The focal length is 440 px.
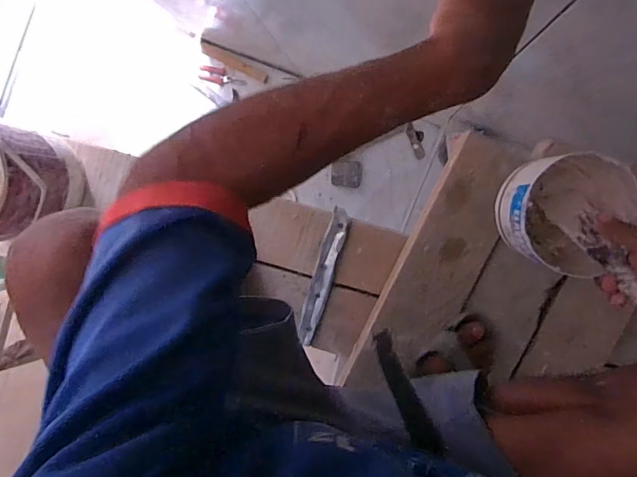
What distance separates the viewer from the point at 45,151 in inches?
27.51

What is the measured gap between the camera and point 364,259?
759mm

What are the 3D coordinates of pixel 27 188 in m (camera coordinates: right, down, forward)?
(-0.420, -0.073, 0.646)

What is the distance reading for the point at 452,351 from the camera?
676 mm

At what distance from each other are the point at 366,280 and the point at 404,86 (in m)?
0.51

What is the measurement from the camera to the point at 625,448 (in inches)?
14.34

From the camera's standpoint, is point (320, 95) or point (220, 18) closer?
point (320, 95)

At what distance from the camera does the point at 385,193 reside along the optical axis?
4.682 feet

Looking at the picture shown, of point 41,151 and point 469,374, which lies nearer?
point 469,374

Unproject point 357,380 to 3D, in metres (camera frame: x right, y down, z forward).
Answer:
(0.063, 0.224, 0.694)

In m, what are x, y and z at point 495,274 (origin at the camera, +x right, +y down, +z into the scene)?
(0.273, 0.056, 0.670)

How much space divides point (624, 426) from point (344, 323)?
45.4cm

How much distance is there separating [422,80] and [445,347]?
1.619 feet

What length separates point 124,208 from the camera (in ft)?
0.92

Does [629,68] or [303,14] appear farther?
[303,14]

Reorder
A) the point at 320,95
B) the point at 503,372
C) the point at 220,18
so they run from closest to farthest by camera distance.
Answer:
the point at 320,95
the point at 503,372
the point at 220,18

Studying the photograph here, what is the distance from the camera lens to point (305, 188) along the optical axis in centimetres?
148.4

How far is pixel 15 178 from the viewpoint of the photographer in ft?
2.05

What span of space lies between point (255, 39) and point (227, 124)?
4.546ft

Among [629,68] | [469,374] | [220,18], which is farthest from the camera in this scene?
[220,18]

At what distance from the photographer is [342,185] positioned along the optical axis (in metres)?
1.47

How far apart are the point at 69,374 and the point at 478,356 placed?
1.962 feet

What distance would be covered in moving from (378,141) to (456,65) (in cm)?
113.4
